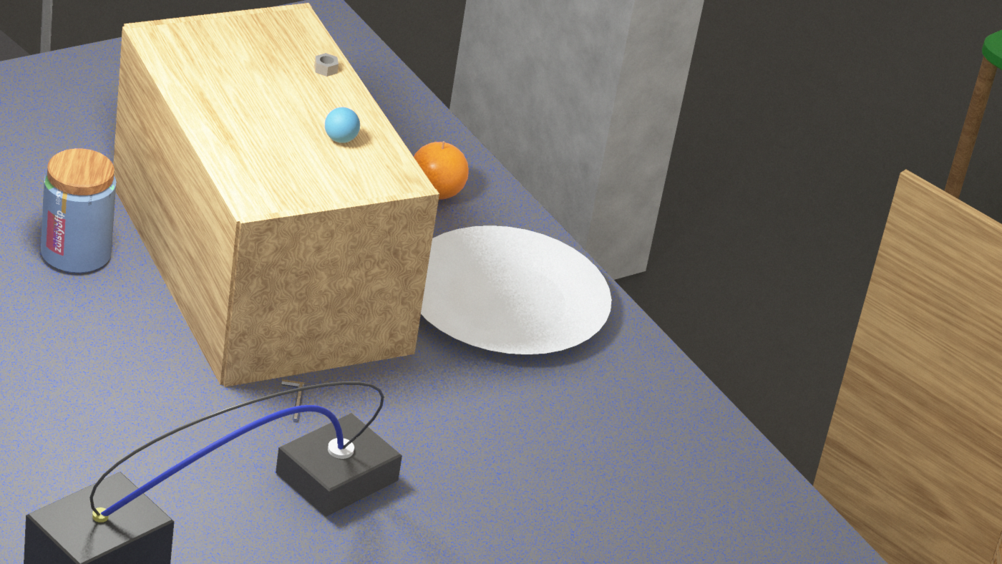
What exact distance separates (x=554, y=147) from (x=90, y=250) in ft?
5.357

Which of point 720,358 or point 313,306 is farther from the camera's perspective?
point 720,358

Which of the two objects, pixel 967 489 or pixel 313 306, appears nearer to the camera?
pixel 313 306

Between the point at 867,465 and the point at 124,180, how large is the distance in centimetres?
132.8

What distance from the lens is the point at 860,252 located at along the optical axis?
192.97 inches

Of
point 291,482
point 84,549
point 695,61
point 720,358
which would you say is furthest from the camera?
point 695,61

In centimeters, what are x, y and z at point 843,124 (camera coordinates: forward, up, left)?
(523.2, 30.2, -65.9)

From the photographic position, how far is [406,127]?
3.477 m

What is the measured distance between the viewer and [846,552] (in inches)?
115.96

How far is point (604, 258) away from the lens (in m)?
4.676

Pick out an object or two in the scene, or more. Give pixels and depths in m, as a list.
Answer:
- plate (513, 290): 3.228 m
- nut (326, 64): 3.127 m

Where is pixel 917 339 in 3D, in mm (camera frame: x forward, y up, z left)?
(3870, -82, -593)

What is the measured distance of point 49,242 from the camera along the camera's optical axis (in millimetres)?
3124

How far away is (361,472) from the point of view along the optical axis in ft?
9.443

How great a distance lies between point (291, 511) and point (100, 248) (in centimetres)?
45.0

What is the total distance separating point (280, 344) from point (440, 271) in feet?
0.939

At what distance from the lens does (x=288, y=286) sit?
296.8 centimetres

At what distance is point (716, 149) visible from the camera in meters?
5.101
